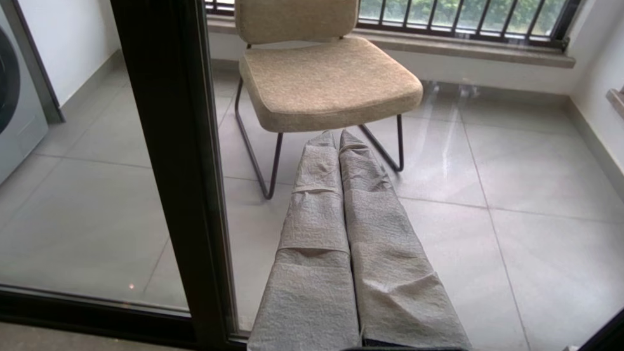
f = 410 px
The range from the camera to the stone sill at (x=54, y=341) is 1.123 m.
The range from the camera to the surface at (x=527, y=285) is 1.366 m.
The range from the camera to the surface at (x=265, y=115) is 1.365 m.
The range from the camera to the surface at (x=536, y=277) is 1.392 m.
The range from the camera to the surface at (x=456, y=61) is 2.039 m.
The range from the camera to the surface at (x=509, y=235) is 1.516 m.
